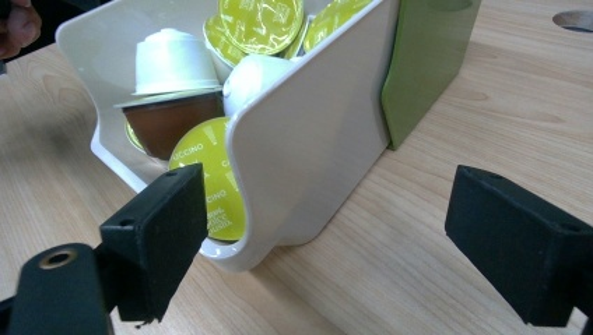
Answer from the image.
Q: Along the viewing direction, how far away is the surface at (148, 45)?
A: around 16.5 centimeters
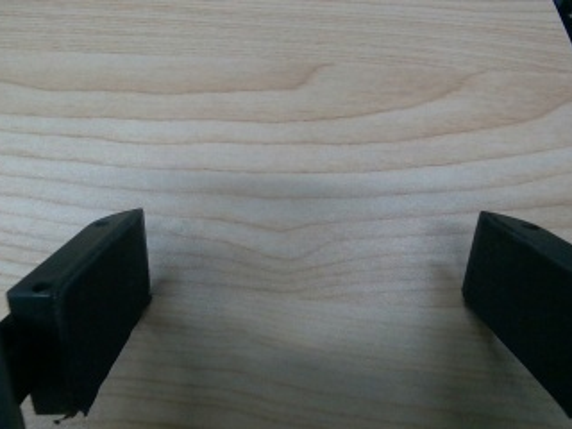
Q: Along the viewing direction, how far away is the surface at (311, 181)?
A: around 11.7 centimeters
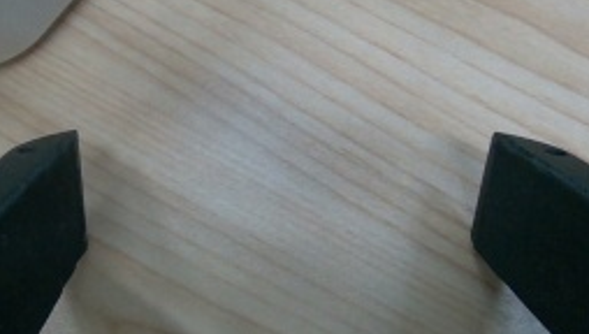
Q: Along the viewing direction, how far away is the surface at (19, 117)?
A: around 10.7 centimeters
